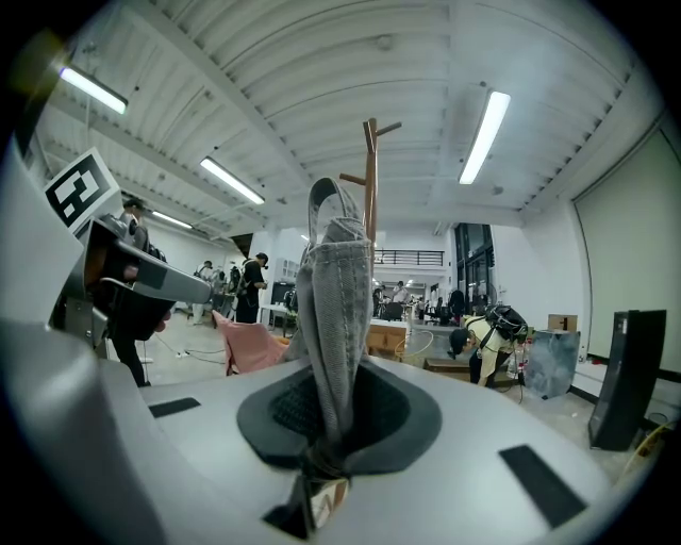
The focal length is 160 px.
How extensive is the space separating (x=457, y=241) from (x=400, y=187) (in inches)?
236.78

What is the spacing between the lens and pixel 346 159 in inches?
88.74

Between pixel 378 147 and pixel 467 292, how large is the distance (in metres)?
6.577

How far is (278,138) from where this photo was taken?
6.006ft

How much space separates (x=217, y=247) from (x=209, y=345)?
14.210ft

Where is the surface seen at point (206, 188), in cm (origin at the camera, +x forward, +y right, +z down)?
(276.8, -306.9, -189.2)

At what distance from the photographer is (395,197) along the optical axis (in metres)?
3.091

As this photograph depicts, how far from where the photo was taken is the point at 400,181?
2.599 meters

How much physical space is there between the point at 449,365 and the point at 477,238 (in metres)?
5.519

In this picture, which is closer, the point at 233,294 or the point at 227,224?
the point at 233,294

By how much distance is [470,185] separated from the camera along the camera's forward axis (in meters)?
2.278

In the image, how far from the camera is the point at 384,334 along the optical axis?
8.834ft

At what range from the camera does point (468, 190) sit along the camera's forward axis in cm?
238.7

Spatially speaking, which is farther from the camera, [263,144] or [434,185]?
[434,185]

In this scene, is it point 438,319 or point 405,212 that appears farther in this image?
point 438,319

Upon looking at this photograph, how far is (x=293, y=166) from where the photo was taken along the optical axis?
7.423ft

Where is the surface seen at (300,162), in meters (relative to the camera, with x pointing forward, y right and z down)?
(2.353, -0.701, -1.848)

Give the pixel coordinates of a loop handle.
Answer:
[316, 196]
